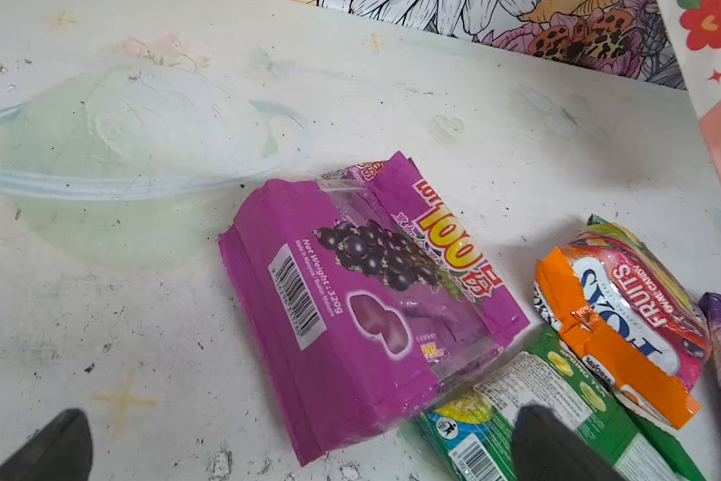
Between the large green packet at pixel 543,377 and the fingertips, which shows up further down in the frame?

The fingertips.

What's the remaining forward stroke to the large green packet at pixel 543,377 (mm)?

134 mm.

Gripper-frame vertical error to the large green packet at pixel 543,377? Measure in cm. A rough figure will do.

Down 14 cm.

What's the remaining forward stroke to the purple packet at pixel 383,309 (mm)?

114 mm.

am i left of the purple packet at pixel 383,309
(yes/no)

Yes.

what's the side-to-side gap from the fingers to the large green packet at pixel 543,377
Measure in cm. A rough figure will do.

Right 15 cm.

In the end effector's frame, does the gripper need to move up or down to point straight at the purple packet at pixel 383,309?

Down.

